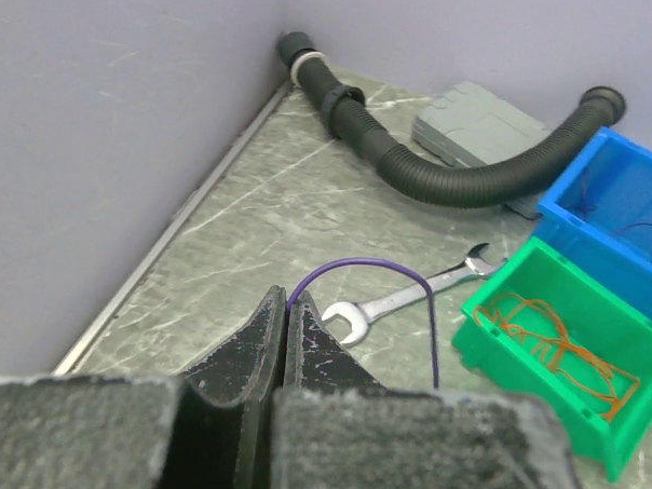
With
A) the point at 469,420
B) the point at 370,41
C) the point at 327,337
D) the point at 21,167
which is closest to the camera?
the point at 469,420

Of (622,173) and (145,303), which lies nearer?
(145,303)

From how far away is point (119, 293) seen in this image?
1.617ft

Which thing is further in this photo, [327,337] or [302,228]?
[302,228]

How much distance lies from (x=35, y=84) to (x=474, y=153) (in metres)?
0.46

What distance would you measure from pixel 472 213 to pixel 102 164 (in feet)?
1.36

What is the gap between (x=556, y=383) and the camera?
377mm

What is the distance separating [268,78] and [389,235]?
0.33m

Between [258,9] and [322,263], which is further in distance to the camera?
[258,9]

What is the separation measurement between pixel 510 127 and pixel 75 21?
0.49 meters

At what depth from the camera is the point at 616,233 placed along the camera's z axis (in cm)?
56.1

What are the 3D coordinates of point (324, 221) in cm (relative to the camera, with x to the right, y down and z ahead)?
(-0.2, -2.7, 55.0)

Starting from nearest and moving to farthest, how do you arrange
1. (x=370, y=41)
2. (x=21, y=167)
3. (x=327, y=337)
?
(x=327, y=337)
(x=21, y=167)
(x=370, y=41)

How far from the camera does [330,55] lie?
71.2cm

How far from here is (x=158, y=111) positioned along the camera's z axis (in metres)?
0.48

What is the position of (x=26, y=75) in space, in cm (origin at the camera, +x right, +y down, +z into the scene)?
(-21.2, -12.0, 32.0)

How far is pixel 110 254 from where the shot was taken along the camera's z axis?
0.49 m

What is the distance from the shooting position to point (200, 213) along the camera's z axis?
543 millimetres

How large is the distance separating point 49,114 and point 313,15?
1.464 feet

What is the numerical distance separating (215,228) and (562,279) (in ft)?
1.21

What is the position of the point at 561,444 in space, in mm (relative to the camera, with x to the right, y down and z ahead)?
(16, 14, 32)

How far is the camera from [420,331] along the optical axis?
48.0 cm

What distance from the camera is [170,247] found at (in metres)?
0.52
